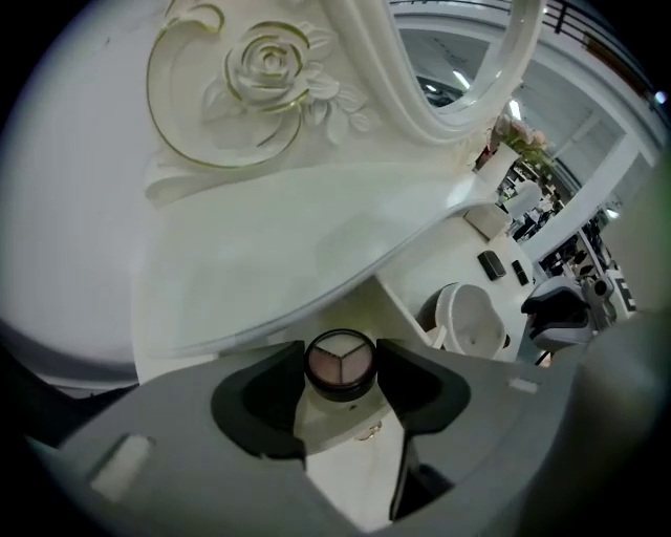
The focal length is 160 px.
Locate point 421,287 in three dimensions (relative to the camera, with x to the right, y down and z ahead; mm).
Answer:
(124, 34, 218)

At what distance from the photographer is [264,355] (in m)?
0.063

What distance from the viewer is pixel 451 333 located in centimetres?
11.7

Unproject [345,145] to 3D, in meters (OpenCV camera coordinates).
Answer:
(0.008, -0.136, 0.155)

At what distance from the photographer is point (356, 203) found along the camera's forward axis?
0.454 feet

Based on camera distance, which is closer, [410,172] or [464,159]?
[410,172]

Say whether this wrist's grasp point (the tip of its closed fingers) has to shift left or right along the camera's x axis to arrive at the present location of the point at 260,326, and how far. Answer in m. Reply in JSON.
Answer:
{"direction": "left", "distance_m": 0.047}

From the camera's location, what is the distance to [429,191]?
0.194 metres

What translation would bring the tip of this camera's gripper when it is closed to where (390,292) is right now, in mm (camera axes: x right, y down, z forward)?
(36, -31, 17)

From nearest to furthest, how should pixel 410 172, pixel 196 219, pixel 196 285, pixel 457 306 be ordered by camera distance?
pixel 196 285 < pixel 196 219 < pixel 457 306 < pixel 410 172

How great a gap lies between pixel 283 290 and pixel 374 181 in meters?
0.160

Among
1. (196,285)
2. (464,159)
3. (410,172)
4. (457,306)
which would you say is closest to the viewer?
(196,285)

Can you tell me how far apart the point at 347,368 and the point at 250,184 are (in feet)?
0.552

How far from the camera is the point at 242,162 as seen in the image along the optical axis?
0.109m

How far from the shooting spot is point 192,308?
68 mm

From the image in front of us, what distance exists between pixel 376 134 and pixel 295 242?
174 millimetres

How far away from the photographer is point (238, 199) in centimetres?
11.5

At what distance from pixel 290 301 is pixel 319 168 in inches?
5.91

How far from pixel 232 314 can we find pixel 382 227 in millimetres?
122

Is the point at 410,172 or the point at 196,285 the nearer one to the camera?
the point at 196,285

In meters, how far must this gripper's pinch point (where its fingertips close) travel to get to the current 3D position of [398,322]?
0.045

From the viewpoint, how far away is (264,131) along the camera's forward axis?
10.1 centimetres

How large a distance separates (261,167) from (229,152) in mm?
32

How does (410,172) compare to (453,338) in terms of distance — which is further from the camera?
(410,172)

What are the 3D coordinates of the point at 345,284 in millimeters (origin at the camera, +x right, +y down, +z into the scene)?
(4, 12, 94)

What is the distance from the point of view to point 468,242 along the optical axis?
30.8cm

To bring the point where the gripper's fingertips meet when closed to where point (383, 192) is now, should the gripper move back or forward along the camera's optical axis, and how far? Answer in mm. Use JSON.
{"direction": "forward", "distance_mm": 51}
